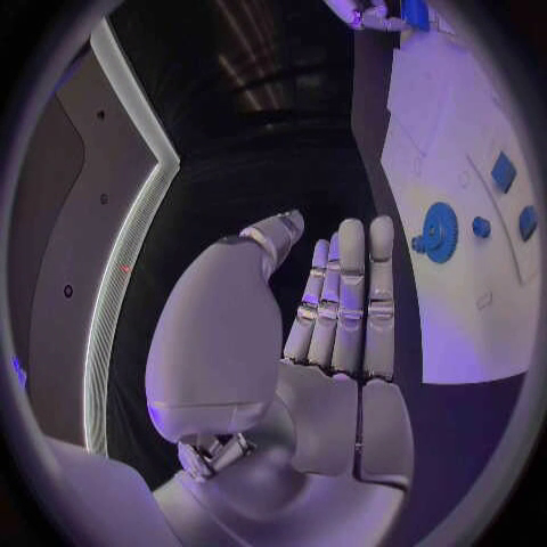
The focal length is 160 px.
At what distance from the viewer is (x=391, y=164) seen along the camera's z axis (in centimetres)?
25.1

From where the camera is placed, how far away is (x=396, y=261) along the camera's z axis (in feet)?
0.885

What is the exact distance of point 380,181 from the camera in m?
0.339

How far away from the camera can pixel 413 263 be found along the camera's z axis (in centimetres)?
19.8

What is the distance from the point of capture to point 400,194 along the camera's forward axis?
23.1 centimetres

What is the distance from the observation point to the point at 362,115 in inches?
15.16

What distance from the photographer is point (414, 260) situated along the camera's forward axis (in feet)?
0.639

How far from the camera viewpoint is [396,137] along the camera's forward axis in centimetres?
20.4

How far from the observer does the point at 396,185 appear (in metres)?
0.246
